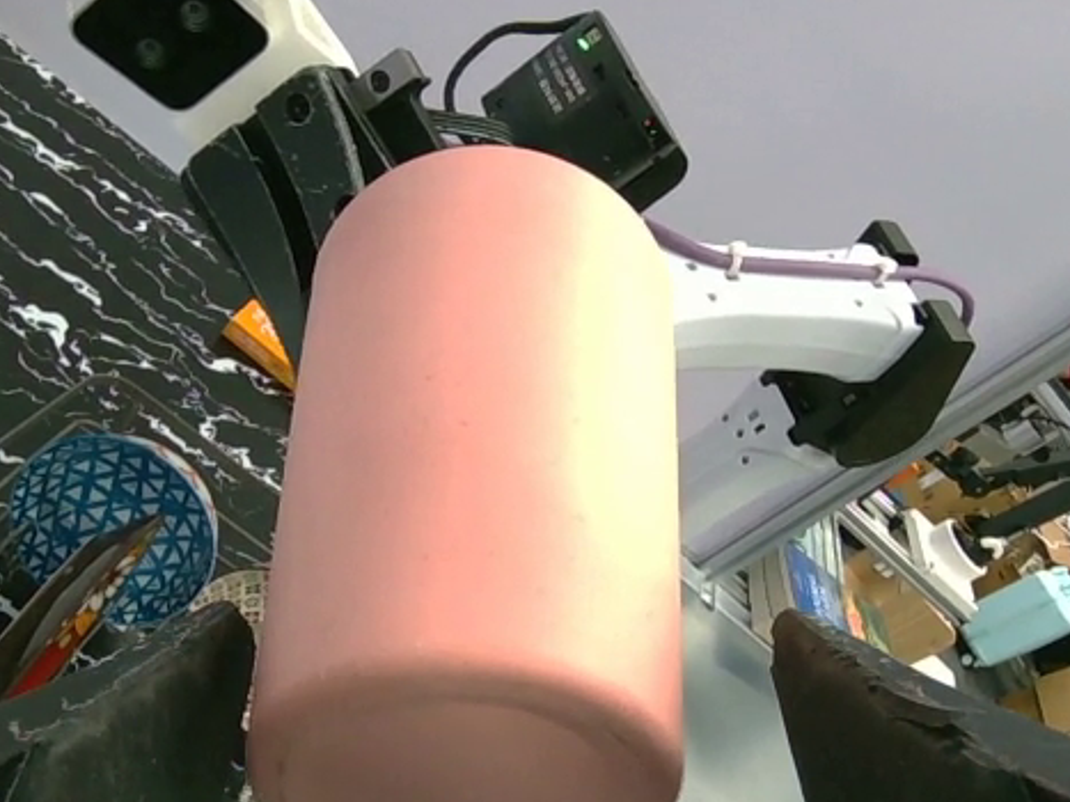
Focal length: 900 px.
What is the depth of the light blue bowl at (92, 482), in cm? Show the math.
Physical size ≈ 11.7 cm
Edge pixels: (26, 467), (208, 578)
Size in the image = √((208 − 26)² + (578 − 467)²) = 213 px
Depth = focal length × physical size / size in the image = 900 × 11.7 / 213 = 49.4 cm
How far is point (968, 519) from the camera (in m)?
1.57
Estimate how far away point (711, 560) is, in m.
1.05
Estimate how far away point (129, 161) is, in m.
0.81
